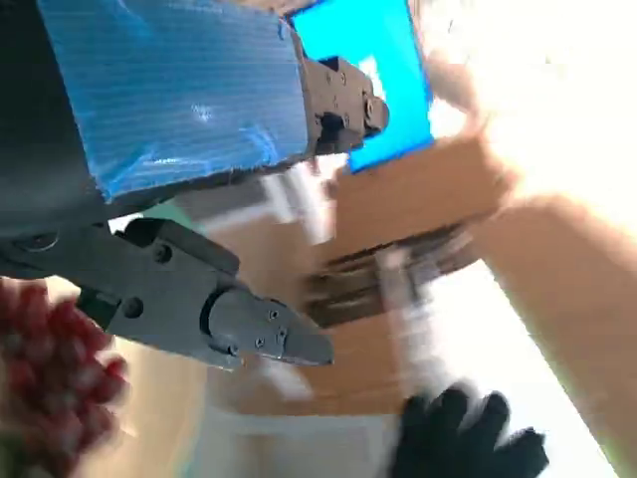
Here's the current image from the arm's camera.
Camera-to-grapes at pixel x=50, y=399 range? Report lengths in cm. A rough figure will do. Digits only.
25
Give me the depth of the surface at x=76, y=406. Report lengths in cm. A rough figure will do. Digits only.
26
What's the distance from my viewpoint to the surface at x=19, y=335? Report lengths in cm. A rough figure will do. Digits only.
26
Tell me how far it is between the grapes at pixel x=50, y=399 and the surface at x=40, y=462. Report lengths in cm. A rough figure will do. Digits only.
4
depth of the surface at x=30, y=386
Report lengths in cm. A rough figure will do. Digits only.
25
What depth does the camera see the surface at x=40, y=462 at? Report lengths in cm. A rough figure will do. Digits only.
24
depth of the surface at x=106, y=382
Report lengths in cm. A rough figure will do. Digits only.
27
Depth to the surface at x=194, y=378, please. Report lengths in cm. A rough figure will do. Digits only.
38
